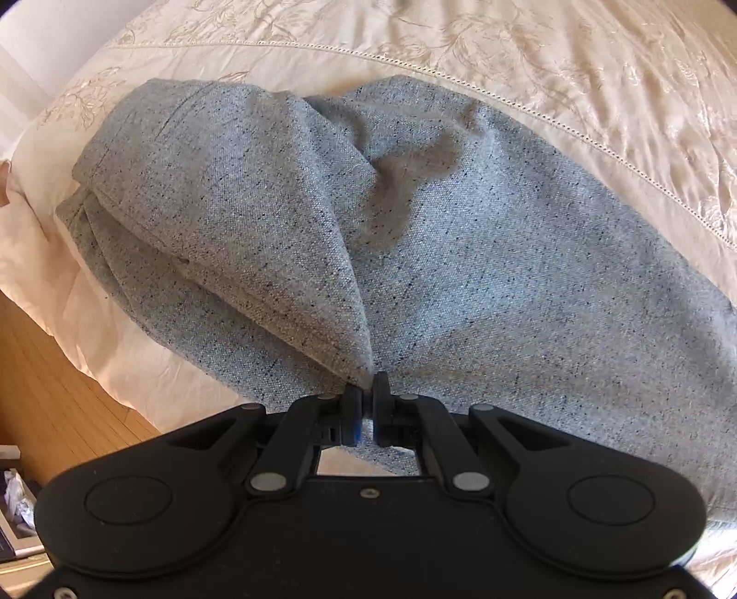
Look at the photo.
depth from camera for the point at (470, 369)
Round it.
Estimated at 17 centimetres.
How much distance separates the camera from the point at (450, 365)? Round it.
The camera is 17 centimetres from the point at (450, 365).
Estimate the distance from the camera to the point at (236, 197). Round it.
The camera is 16 centimetres from the point at (236, 197).
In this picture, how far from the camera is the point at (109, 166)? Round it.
17 centimetres or so.
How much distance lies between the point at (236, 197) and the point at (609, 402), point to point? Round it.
roughly 24 centimetres
